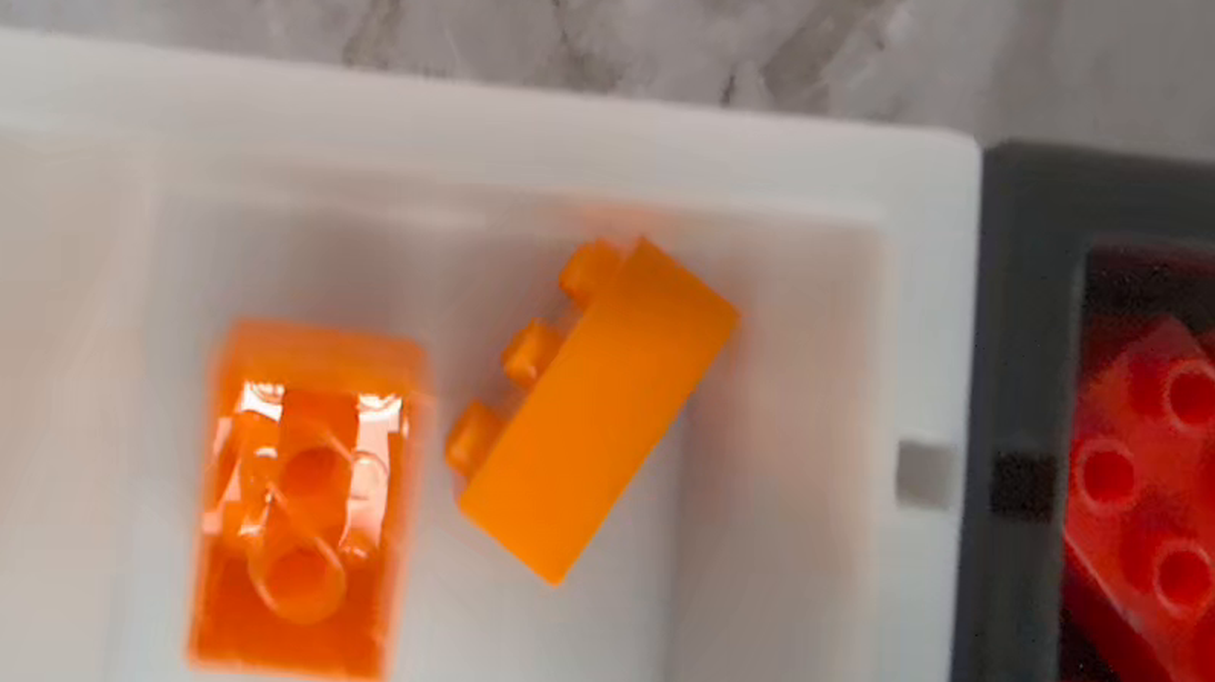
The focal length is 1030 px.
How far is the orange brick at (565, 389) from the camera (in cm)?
15.0
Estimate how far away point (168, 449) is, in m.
0.183
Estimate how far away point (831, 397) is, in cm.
11.8
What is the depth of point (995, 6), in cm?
19.2
